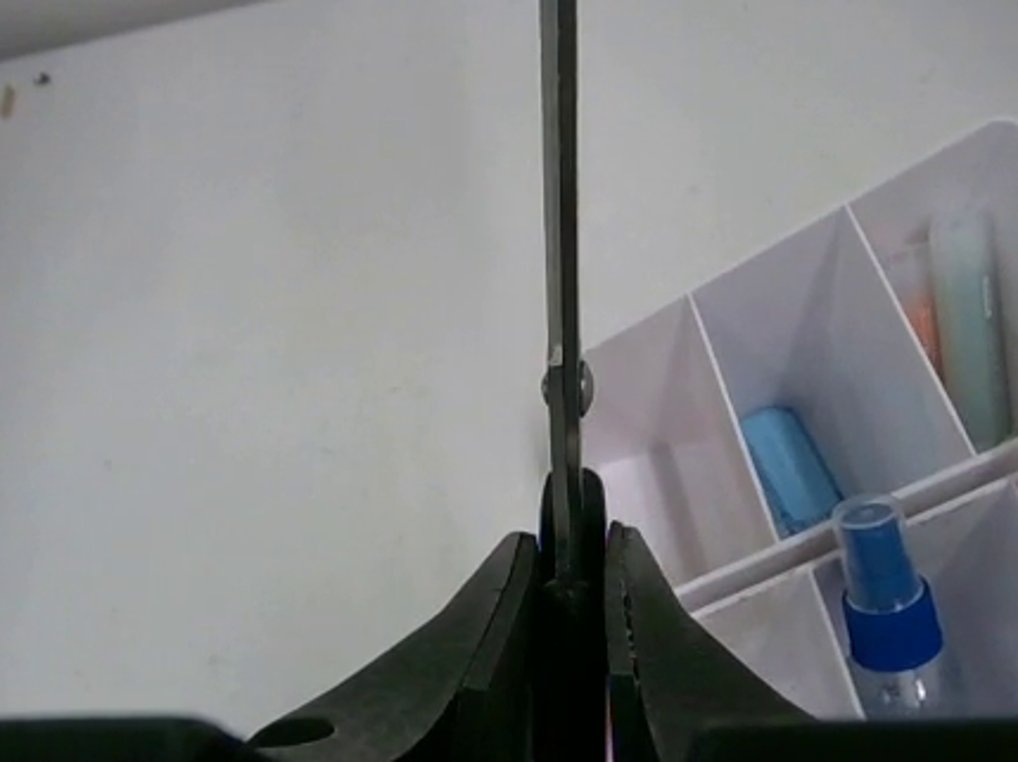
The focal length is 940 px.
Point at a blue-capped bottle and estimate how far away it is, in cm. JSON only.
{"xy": [886, 601], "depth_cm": 22.6}
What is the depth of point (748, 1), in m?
0.525
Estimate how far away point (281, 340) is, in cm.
42.9
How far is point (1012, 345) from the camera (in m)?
0.284
